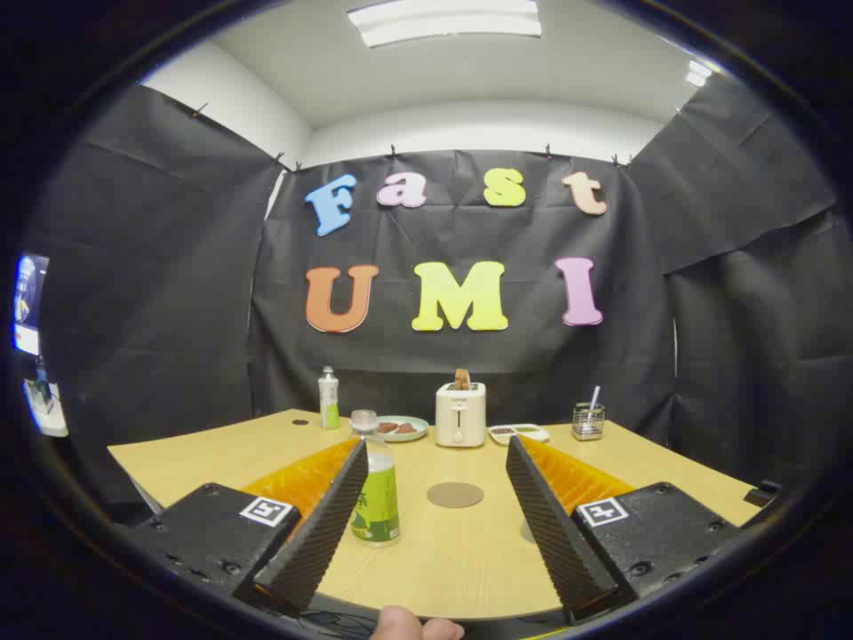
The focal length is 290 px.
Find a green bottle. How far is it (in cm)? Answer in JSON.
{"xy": [363, 420], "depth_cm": 27.5}
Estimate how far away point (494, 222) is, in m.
1.079
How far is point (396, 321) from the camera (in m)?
1.044
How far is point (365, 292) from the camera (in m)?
1.084
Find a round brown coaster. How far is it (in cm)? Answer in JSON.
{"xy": [455, 495], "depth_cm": 39.8}
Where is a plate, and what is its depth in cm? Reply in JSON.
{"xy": [402, 428], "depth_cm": 77.5}
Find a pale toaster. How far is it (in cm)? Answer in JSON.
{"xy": [460, 414], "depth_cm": 65.9}
